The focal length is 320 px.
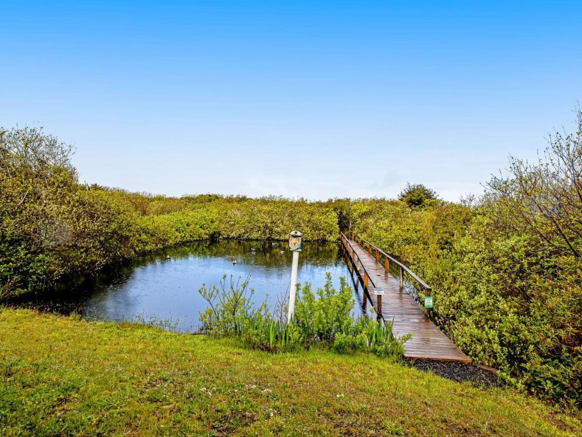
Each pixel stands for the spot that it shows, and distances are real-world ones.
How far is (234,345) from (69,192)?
1428 cm

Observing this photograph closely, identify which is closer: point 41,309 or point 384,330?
point 384,330

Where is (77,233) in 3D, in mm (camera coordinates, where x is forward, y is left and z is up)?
(16669, 10995, -798)

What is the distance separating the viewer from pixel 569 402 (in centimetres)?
576

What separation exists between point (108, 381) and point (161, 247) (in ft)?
83.7

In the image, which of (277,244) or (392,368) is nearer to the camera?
(392,368)

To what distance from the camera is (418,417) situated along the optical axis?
15.6 ft

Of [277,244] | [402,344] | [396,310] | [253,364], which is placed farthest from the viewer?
[277,244]

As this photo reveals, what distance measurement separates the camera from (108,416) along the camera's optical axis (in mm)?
4263

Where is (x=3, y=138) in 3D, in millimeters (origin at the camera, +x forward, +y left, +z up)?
(15882, 14051, 3925)

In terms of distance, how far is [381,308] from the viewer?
11311mm

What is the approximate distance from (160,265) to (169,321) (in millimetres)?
11552

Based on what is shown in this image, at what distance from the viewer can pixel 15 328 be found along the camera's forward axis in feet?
28.2

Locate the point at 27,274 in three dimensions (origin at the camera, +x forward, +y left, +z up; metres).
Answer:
(13.25, 10.77, -2.31)

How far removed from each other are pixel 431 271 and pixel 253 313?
7229mm

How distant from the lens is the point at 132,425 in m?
4.14

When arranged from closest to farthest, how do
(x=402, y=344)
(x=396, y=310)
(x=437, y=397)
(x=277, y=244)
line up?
(x=437, y=397)
(x=402, y=344)
(x=396, y=310)
(x=277, y=244)

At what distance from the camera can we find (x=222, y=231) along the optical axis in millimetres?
39771

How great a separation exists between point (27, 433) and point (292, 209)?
3722 cm

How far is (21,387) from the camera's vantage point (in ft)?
15.4

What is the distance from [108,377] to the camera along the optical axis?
17.6 ft

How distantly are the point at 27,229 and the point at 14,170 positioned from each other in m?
4.55

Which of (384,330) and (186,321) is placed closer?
(384,330)
